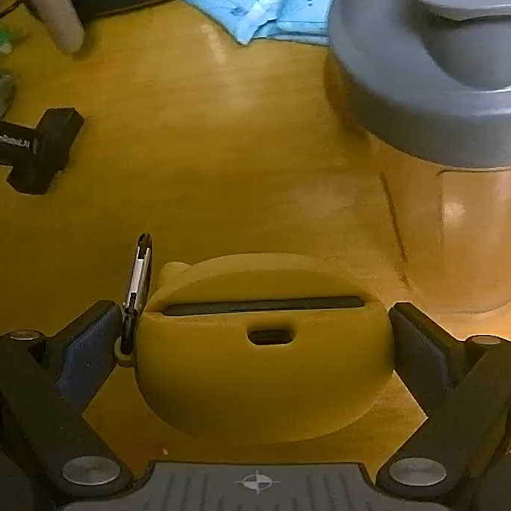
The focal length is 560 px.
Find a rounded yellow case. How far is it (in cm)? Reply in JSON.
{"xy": [264, 375], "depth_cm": 10.7}
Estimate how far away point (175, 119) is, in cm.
42.3
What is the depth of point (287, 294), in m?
0.119
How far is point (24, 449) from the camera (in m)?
0.062
